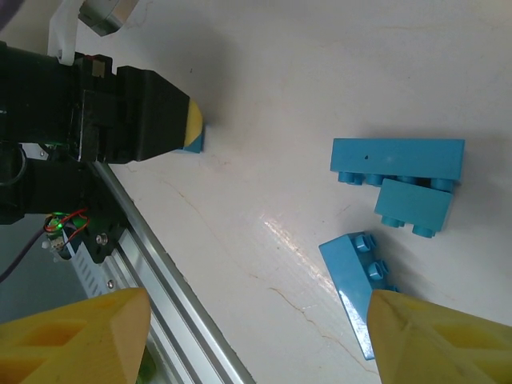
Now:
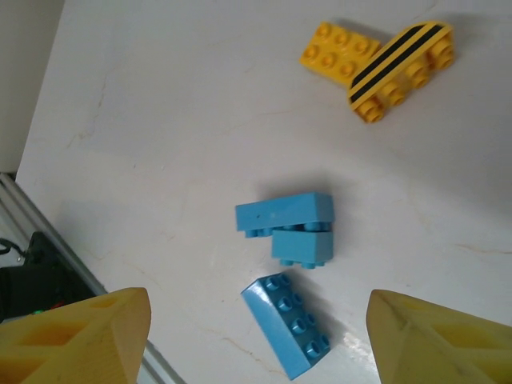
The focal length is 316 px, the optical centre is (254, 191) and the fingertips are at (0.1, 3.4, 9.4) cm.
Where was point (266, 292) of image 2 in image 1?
[354, 252]
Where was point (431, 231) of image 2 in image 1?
out of view
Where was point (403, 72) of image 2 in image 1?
out of view
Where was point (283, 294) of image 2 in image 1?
[372, 258]
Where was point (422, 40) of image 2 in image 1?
out of view
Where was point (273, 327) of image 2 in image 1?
[355, 295]
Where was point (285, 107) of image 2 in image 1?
[424, 21]
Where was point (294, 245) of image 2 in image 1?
[411, 202]
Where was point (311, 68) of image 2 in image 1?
out of view
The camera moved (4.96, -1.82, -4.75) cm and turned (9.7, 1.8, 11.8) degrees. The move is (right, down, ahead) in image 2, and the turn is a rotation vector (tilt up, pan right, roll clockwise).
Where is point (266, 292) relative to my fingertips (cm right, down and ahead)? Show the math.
In image 1: (354, 252)
Lens distortion: small
Corrected for the turn = (354, 252) rotated by (-9.7, -1.8, -11.8) degrees = (363, 287)
Parallax in x = 363 − 266 = 97 px
Pixels from centre = 363 − 254 = 109 px
Depth = (focal length × move right − pixels from centre × move ahead) ÷ parallax = (316 × 4.96 − 109 × (-4.75)) ÷ 97 = (1567.36 − (-517.75)) ÷ 97 = 2085.11 ÷ 97 = 21.5 cm
Right of the camera = (x − centre x) × depth ÷ focal length = (266 − 254) × 21.5 ÷ 316 = 0.8 cm
Down from the camera = (y − centre y) × depth ÷ focal length = (292 − 191) × 21.5 ÷ 316 = 6.9 cm
Offset = (right, down, depth) − fingertips = (0.8, 6.9, 21.5) − (0.1, 3.4, 9.4) = (0.7, 3.5, 12.1) cm
Between the fingers? no
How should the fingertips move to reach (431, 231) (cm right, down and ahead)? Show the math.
In image 1: out of view, so can't triangulate
Depth by eye ≈ 18.6 cm
Right of the camera ≈ 10.6 cm
Down from the camera ≈ 2.4 cm
Offset = (right, down, depth) − fingertips = (10.6, 2.4, 18.6) − (0.1, 3.4, 9.4) = (10.5, -1.0, 9.2) cm
Between the fingers? no
